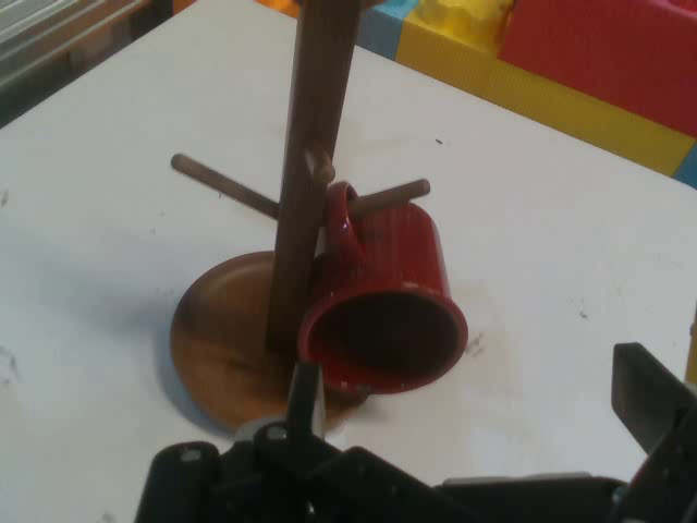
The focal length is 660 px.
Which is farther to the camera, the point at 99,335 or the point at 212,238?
the point at 212,238

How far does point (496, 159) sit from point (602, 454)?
0.303 metres

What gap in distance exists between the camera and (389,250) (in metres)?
0.376

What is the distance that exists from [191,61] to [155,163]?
155 mm

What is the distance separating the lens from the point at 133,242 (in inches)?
19.93

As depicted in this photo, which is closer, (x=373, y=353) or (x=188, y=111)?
(x=373, y=353)

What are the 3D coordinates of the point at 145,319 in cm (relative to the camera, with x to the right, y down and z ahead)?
(-14.3, 4.2, 46.3)

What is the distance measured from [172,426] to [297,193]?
180mm

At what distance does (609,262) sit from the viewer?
0.580 meters

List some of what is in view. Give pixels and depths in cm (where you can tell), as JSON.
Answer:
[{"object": "red mug", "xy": [391, 293]}, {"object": "wooden mug tree", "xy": [309, 163], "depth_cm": 27.7}]

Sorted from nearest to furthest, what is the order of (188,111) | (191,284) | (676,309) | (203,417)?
1. (203,417)
2. (191,284)
3. (676,309)
4. (188,111)

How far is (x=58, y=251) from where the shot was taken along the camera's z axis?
48.9 cm

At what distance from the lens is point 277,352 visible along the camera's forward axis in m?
0.448

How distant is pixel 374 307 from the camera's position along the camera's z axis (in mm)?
462

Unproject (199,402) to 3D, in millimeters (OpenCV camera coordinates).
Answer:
(-94, 90, 417)

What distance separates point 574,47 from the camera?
34.98 inches

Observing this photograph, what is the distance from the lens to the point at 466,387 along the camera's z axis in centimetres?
47.2

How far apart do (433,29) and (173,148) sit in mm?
530
